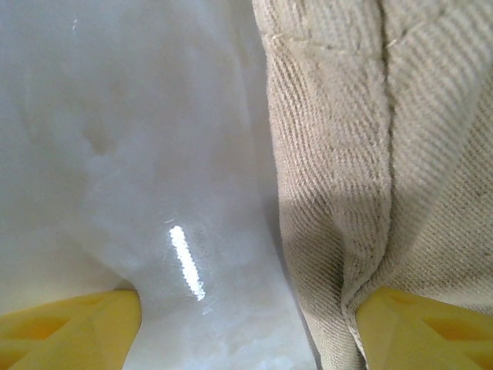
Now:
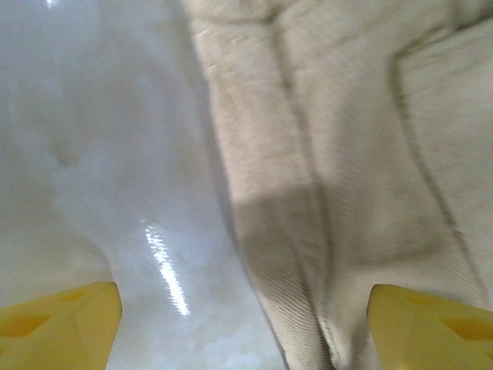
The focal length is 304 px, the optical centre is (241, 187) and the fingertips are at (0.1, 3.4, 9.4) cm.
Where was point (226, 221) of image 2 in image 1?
[268, 216]
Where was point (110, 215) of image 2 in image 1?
[146, 208]
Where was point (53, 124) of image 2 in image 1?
[89, 104]
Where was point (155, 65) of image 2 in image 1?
[205, 34]
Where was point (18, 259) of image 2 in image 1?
[47, 255]
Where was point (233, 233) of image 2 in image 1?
[275, 231]
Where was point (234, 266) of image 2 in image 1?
[273, 265]
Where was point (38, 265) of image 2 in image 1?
[68, 262]
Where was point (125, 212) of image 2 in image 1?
[163, 205]
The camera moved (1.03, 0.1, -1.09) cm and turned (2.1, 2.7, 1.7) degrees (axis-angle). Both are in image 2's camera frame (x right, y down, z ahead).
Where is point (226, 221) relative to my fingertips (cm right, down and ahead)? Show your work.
In image 1: (268, 216)
Lens distortion: small
Corrected for the turn = (268, 216) rotated by (-2.1, -2.7, -1.7) degrees = (255, 227)
Shift in x = 255 − 226 = 29 px
Pixels from centre = 255 − 241 = 14 px
Depth = (focal length × move right − pixels from centre × move ahead) / shift = (304 × 1.03 − 14 × (-1.09)) / 29 = (313.12 − (-15.26)) / 29 = 328.38 / 29 = 11.3 cm
Right of the camera = (x − centre x) × depth / focal length = (226 − 241) × 11.3 / 304 = -0.6 cm
Down from the camera = (y − centre y) × depth / focal length = (221 − 187) × 11.3 / 304 = 1.3 cm
Offset = (right, down, depth) − fingertips = (-0.6, 1.3, 11.3) − (0.1, 3.4, 9.4) = (-0.7, -2.1, 1.9) cm
Is that point where the fingertips would close? no
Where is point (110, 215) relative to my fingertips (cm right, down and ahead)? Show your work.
In image 1: (146, 208)
Lens distortion: small
Corrected for the turn = (146, 208) rotated by (-2.1, -2.7, -1.7) degrees = (131, 223)
Shift in x = 131 − 110 = 21 px
Pixels from centre = 131 − 241 = -110 px
Depth = (focal length × move right − pixels from centre × move ahead) / shift = (304 × 1.03 − (-110) × (-1.09)) / 21 = (313.12 − 119.9) / 21 = 193.22 / 21 = 9.2 cm
Right of the camera = (x − centre x) × depth / focal length = (110 − 241) × 9.2 / 304 = -4.0 cm
Down from the camera = (y − centre y) × depth / focal length = (215 − 187) × 9.2 / 304 = 0.8 cm
Offset = (right, down, depth) − fingertips = (-4.0, 0.8, 9.2) − (0.1, 3.4, 9.4) = (-4.1, -2.6, -0.2) cm
Is that point where the fingertips would close? no
